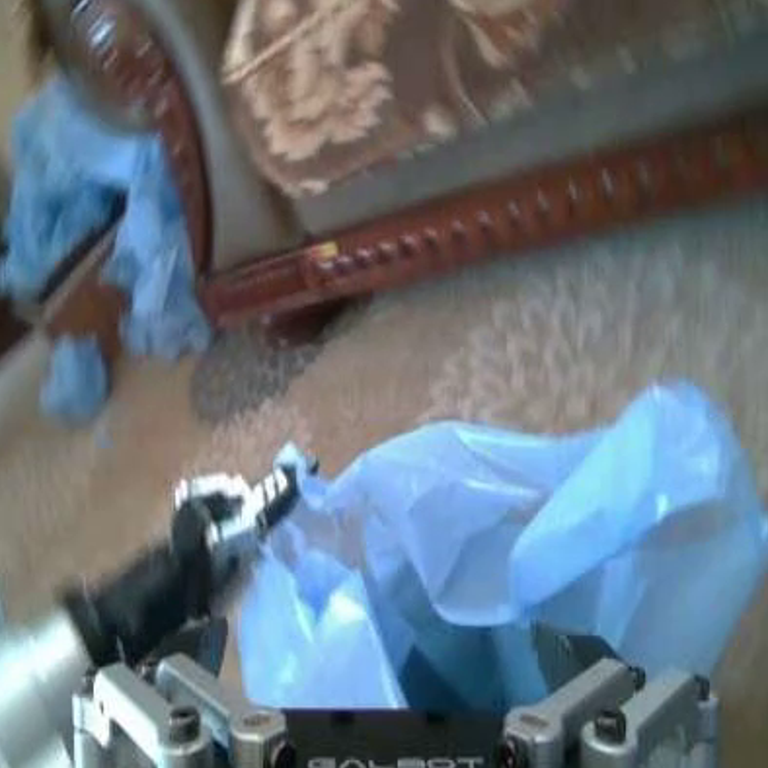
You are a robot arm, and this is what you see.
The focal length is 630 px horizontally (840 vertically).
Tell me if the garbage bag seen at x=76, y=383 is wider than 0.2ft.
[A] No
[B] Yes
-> B
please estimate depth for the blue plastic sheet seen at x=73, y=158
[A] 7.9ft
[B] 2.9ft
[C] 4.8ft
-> C
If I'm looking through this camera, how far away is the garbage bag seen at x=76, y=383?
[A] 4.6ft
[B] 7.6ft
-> A
